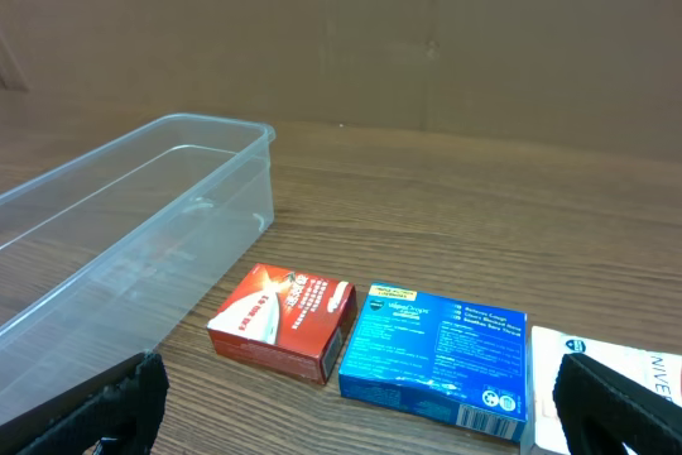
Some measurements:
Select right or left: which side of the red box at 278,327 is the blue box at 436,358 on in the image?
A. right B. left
A. right
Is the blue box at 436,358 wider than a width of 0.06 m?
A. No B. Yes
B. Yes
